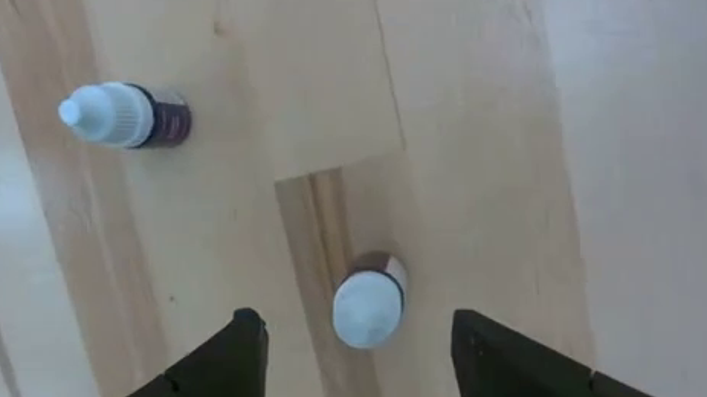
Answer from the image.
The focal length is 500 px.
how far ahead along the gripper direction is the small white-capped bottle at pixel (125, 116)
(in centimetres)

3.8

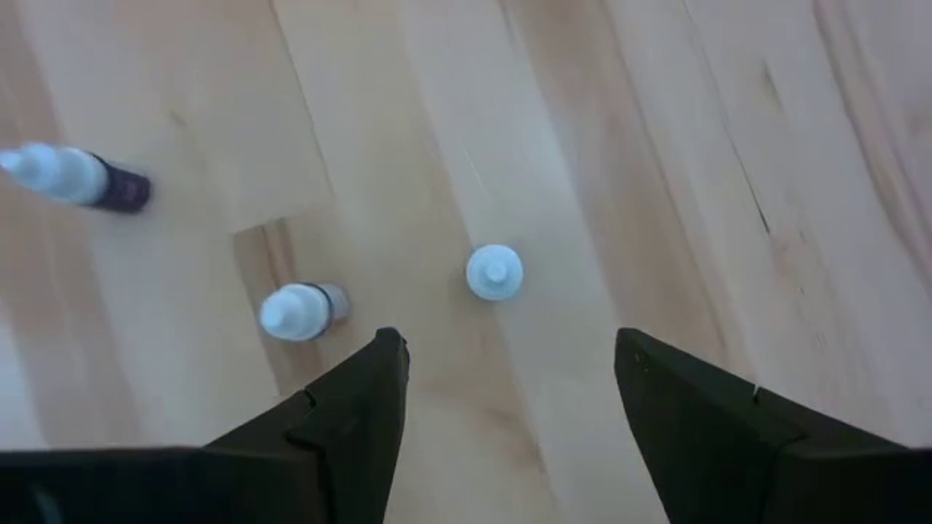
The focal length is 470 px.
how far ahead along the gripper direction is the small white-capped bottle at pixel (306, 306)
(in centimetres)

3.4

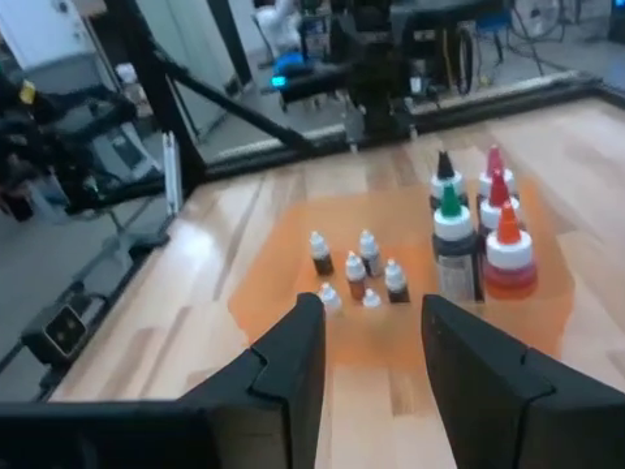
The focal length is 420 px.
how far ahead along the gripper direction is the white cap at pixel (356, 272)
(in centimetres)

26.1

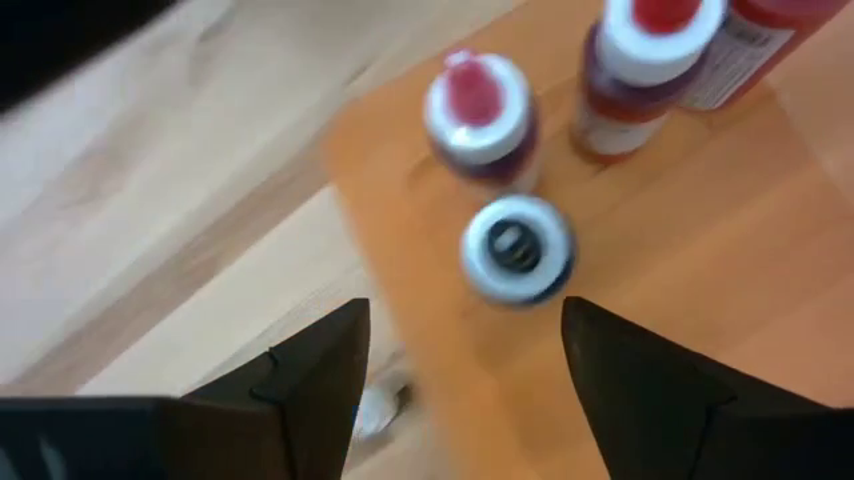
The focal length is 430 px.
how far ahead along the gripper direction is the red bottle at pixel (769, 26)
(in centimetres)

4.3

